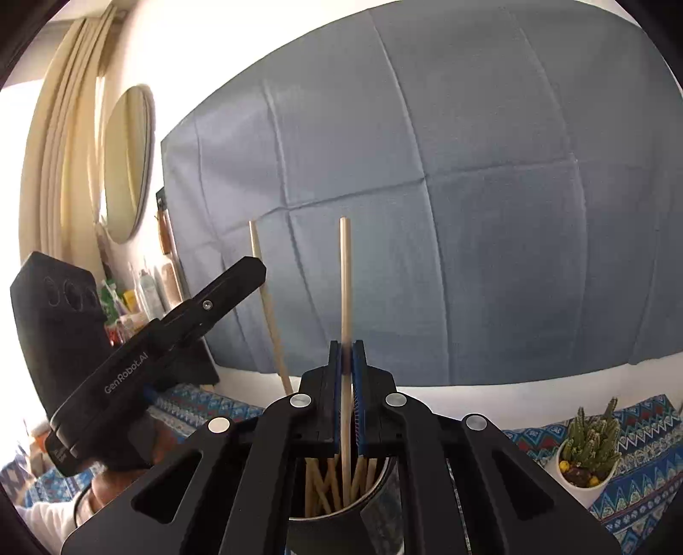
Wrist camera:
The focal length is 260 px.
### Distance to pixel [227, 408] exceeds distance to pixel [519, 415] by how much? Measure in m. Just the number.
0.110

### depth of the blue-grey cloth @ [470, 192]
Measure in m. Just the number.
0.278

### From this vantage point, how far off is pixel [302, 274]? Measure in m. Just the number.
0.415

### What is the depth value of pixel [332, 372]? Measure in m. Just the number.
0.096

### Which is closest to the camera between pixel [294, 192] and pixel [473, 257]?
pixel [473, 257]

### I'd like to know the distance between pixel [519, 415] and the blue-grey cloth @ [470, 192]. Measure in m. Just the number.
0.358

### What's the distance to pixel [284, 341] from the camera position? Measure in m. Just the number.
0.482

